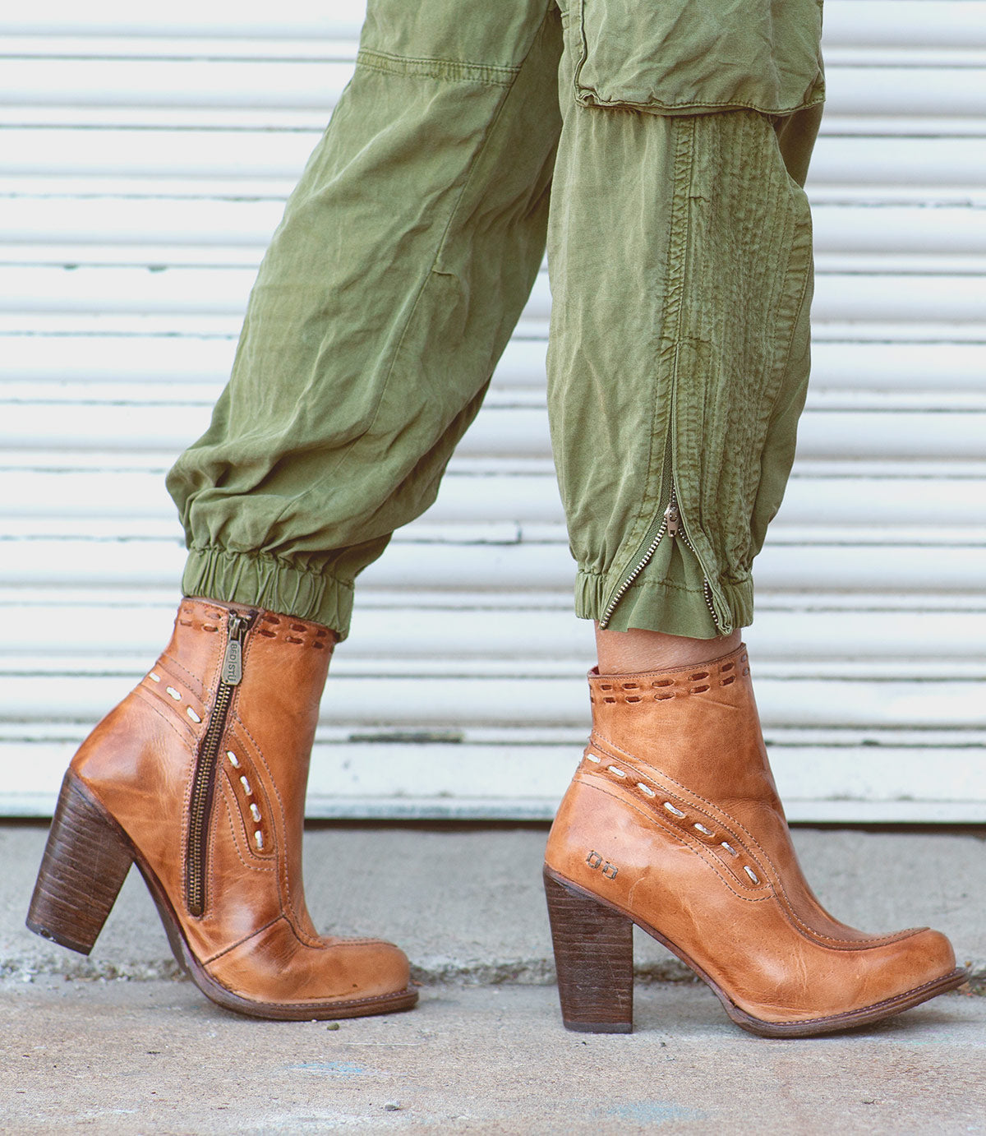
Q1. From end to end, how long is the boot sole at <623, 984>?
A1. 24.6 cm

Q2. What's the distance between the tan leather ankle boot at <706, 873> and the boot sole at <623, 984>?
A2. 8.6 cm

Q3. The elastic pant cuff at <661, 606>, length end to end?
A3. 10.2 cm

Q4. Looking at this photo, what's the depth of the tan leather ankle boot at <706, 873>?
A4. 102.4 cm

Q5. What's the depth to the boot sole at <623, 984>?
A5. 104.2 cm

